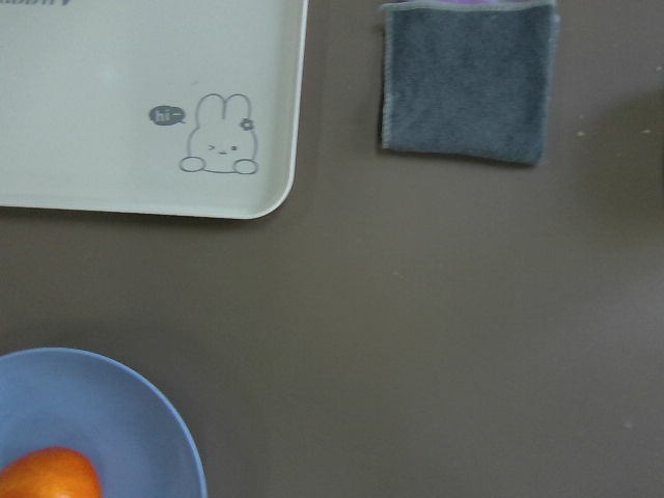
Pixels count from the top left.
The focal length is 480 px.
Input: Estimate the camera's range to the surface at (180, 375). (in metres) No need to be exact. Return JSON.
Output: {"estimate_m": 0.37}
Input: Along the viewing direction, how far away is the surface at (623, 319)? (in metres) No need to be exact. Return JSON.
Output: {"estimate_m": 0.37}
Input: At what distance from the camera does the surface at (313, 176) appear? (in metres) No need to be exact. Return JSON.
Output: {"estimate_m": 0.38}
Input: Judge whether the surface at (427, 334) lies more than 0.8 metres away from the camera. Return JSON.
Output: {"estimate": false}
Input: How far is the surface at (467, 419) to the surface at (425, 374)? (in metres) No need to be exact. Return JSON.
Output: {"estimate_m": 0.05}
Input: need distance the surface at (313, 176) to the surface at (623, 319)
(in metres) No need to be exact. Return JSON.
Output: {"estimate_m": 0.26}
